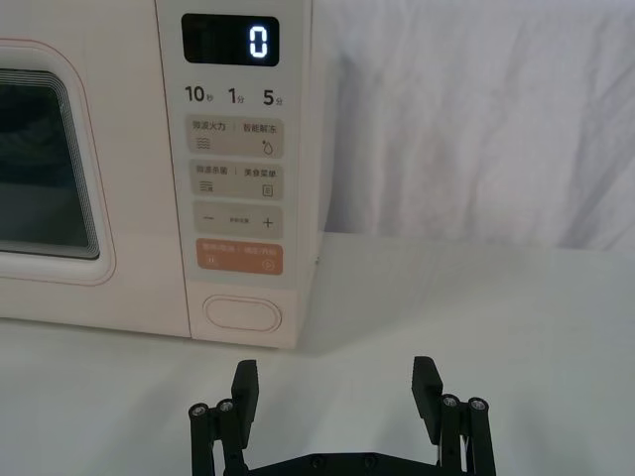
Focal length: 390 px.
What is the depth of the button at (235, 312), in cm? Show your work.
Real size: about 5.6 cm
Edges: (204, 310), (281, 317)
Size in the image = sqrt((281 - 204)^2 + (317 - 310)^2) = 77 px
Depth = focal length * real size / size in the image = 390 * 5.6 / 77 = 28.4 cm
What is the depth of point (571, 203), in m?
0.553
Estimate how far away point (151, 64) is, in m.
0.215
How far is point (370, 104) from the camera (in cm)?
53.4
